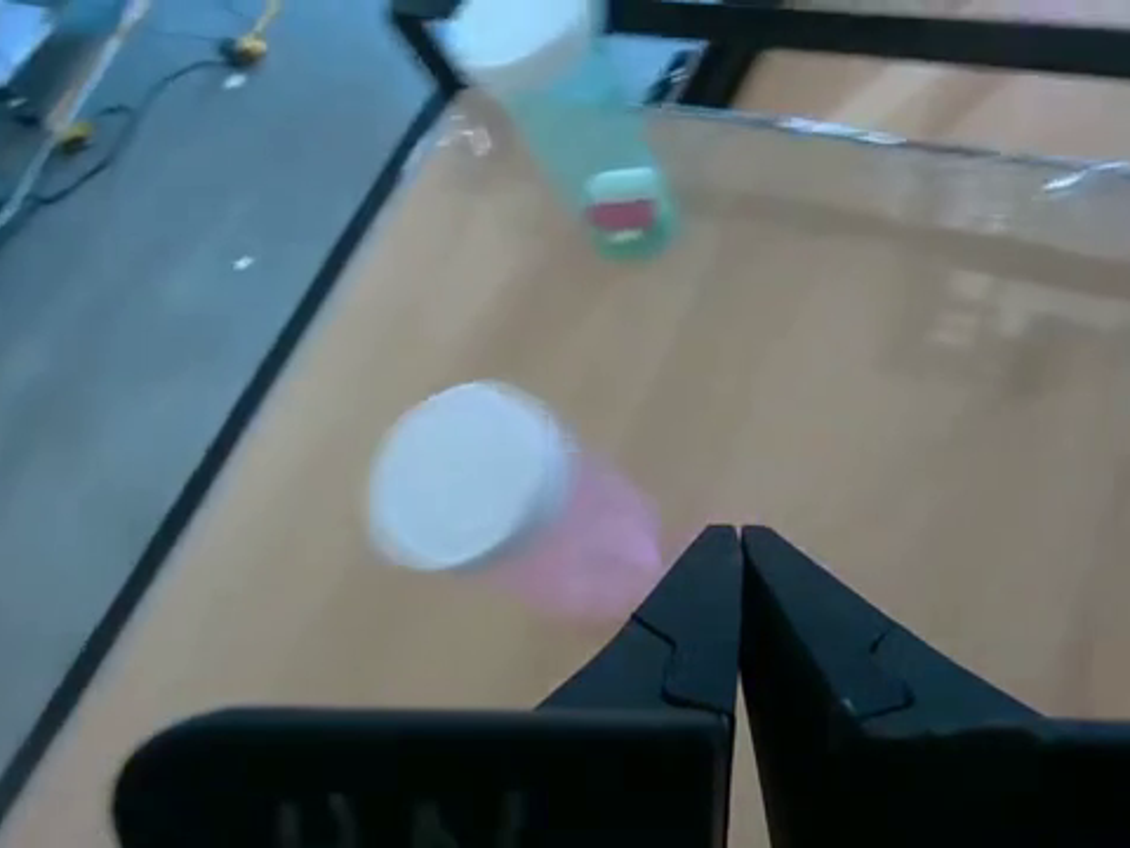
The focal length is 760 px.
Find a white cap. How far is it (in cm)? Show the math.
Position in the image: (512, 38)
Edge pixels: (443, 45), (587, 45)
Size in the image = 587 - 443 = 144 px
True size ≈ 2.8 cm
Depth = focal length × true size / size in the image = 760 × 2.8 / 144 = 14.8 cm
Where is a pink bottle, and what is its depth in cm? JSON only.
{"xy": [502, 505], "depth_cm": 9.8}
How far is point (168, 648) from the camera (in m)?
0.18
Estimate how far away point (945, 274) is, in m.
0.16
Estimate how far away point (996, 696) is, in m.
0.06
